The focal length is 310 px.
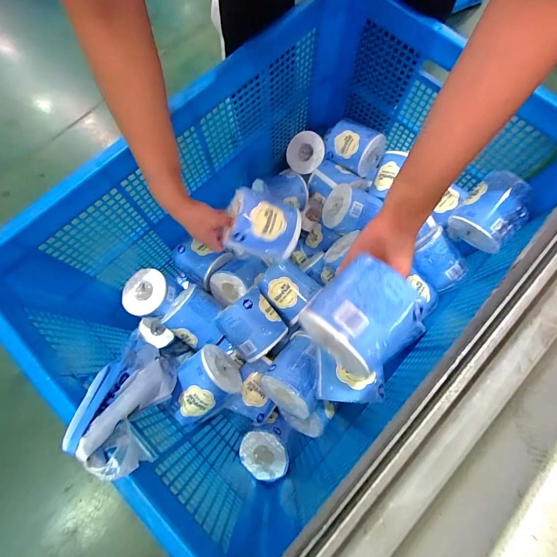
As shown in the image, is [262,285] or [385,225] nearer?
[385,225]

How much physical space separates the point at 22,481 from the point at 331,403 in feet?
2.647

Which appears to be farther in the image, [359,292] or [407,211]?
[407,211]

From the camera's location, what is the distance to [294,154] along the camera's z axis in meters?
0.819

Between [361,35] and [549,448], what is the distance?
28.92 inches

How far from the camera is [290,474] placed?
600 mm

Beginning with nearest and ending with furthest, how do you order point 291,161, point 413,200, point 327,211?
point 413,200, point 327,211, point 291,161

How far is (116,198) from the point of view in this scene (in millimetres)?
504

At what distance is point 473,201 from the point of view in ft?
1.899

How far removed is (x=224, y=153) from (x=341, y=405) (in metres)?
0.567

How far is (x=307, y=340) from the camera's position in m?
0.569

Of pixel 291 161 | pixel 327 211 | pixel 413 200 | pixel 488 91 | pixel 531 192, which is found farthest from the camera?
pixel 291 161

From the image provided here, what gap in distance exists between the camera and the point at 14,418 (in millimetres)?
862

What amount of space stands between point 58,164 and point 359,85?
102.0cm

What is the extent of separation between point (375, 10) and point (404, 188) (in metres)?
0.422

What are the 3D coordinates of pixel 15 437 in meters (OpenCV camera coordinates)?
(-0.701, 0.425, 0.837)

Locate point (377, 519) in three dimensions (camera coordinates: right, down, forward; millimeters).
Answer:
(46, 112, 146)

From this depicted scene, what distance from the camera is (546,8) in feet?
0.793

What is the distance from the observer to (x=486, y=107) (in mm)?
297

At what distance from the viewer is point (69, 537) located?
0.740m

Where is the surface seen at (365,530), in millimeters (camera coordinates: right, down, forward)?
(41, 117, 146)

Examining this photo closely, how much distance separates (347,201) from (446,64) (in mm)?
281

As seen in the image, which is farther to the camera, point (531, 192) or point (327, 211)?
point (327, 211)
